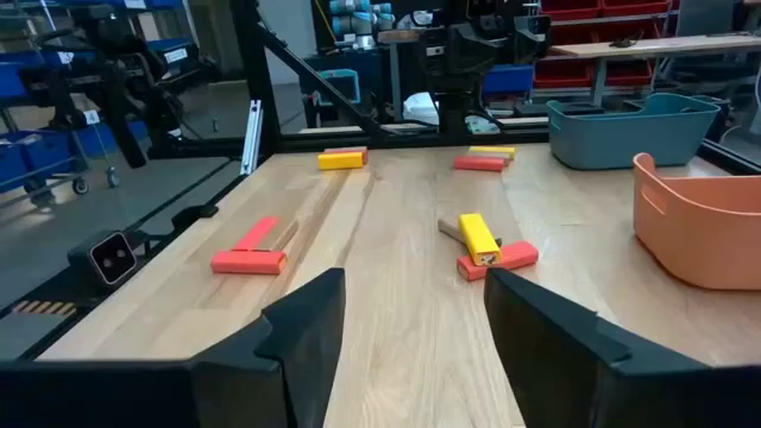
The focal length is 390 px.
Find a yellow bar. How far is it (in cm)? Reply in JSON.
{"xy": [331, 161], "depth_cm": 64.6}
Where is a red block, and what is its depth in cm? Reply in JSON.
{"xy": [519, 253], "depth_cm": 36.4}
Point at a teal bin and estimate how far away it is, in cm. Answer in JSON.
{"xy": [596, 140], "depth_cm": 53.0}
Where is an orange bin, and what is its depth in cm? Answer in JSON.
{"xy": [696, 212], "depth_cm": 28.8}
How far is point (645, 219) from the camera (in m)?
0.362
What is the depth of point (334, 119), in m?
2.819
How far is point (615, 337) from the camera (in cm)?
6.6
